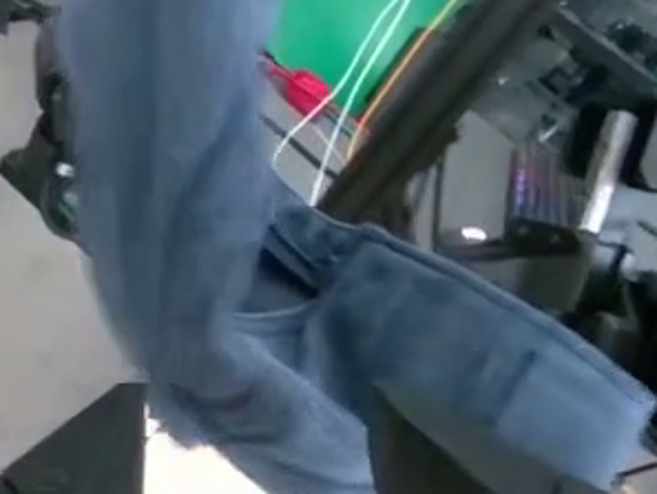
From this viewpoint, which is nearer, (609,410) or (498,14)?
(609,410)

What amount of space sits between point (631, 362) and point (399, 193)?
10.14 inches

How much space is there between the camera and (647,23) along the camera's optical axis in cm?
354.2

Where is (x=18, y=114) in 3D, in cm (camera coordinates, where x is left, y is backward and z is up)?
(98.7, -218.1, 42.8)

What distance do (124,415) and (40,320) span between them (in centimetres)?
170.2

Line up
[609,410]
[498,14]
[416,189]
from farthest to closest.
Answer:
[416,189] → [498,14] → [609,410]

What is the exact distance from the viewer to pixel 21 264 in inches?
68.24

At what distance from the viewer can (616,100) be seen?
1.013ft

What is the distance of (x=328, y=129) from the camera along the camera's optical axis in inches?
126.28

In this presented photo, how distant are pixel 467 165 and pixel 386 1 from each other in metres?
2.33

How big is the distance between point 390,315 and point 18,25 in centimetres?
279.2

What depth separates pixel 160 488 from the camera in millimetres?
509

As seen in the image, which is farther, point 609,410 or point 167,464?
point 167,464

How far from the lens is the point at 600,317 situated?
0.29m

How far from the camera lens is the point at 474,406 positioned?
18.3 centimetres

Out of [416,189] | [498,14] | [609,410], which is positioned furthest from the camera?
[416,189]

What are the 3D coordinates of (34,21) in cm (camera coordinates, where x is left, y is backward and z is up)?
(113.6, -266.5, 87.8)

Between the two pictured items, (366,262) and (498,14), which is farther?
(498,14)

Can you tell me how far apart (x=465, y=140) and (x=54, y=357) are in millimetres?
1019

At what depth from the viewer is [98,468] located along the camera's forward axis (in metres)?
0.07

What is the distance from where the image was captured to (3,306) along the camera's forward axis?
1.60m

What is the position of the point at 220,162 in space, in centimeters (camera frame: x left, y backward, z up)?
(1.9, -12.1, 1.4)

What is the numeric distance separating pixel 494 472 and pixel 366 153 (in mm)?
448
